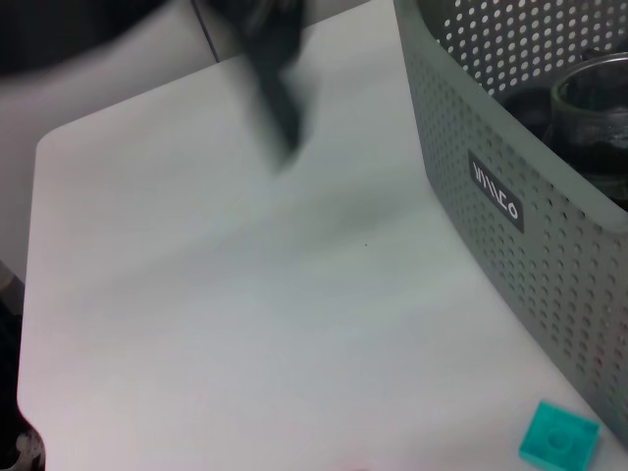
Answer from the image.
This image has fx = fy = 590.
Q: depth of the spot at <573, 198>
Roughly is fine.
A: The scene depth at the spot at <573, 198> is 226 millimeters.
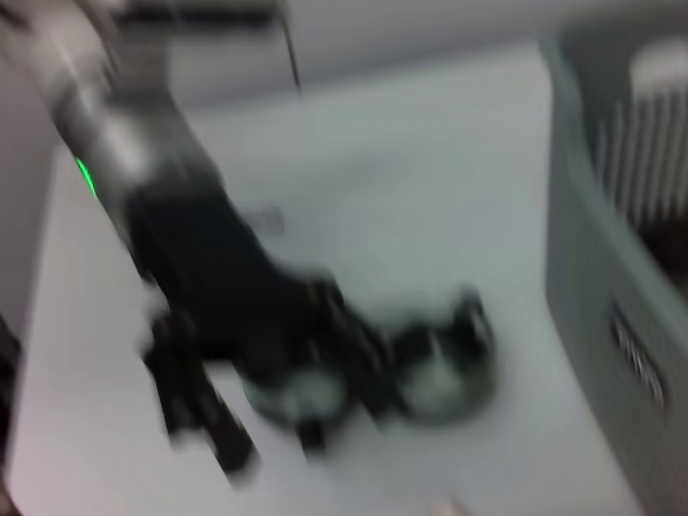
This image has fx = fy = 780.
Q: depth of the spot at <136, 226>
Roughly is fine.
A: The scene depth at the spot at <136, 226> is 370 millimeters.
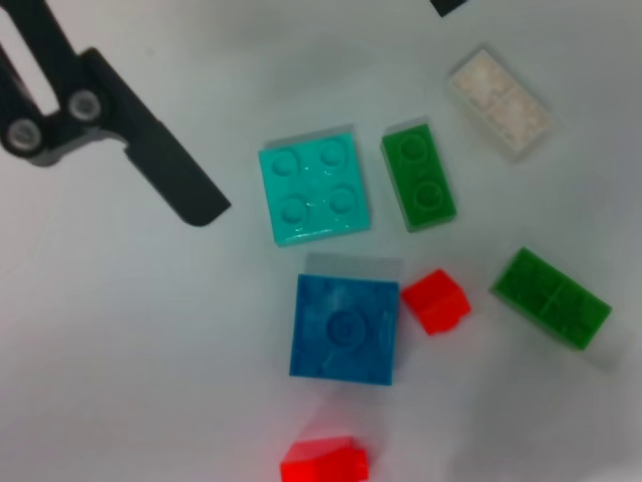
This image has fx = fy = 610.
Q: depth of the spot at <84, 321>
Roughly is fine.
A: The scene depth at the spot at <84, 321> is 201 millimeters.
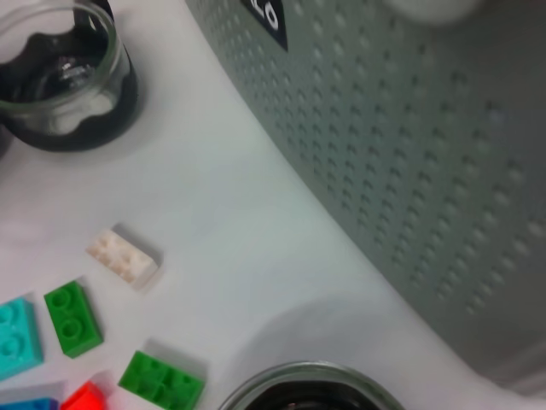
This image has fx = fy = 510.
Q: depth of the spot at <504, 362>
Roughly is fine.
A: The scene depth at the spot at <504, 362> is 179 millimeters.
